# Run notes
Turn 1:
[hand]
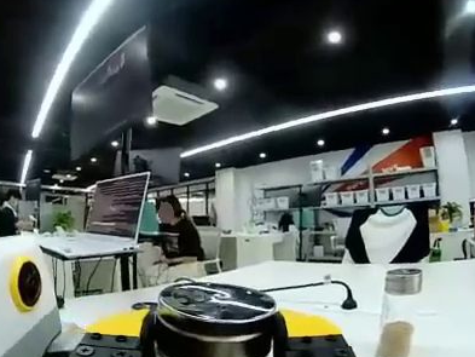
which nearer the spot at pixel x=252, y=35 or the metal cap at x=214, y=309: metal cap at x=214, y=309
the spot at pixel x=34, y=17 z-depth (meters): 1.51
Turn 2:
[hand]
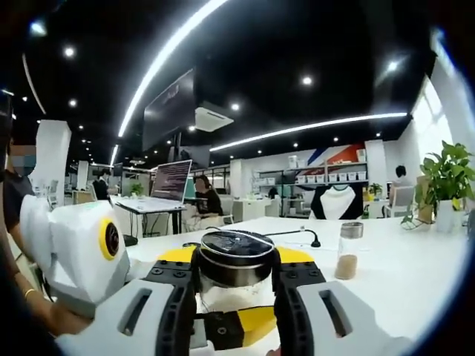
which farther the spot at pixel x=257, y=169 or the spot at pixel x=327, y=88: spot at pixel x=257, y=169
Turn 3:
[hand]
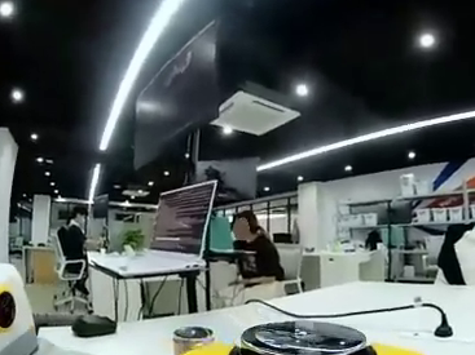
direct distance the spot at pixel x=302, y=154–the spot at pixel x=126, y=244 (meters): 3.37
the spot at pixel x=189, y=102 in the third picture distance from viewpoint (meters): 0.79
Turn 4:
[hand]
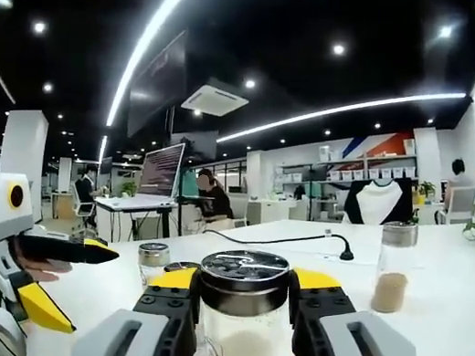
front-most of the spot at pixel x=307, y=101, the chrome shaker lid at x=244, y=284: chrome shaker lid at x=244, y=284
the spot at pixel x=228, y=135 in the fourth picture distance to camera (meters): 5.17
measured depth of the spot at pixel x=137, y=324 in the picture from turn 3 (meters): 0.51
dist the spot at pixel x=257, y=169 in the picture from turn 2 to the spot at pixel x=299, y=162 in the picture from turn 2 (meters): 1.60
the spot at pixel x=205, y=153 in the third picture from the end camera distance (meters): 2.10
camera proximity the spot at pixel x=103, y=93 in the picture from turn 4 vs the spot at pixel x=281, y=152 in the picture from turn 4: spot at pixel x=103, y=93 in the picture from turn 4
